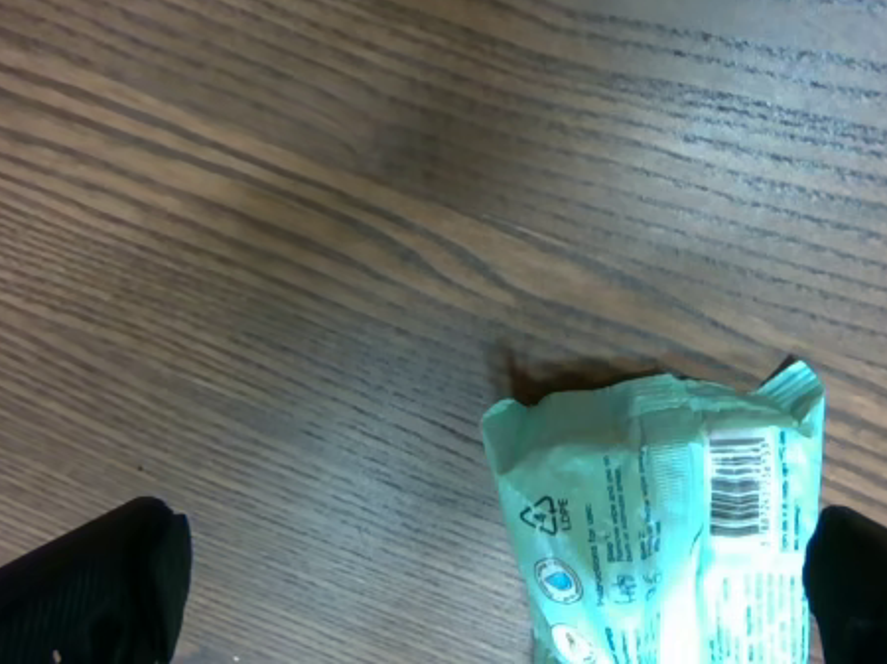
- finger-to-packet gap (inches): 2.8
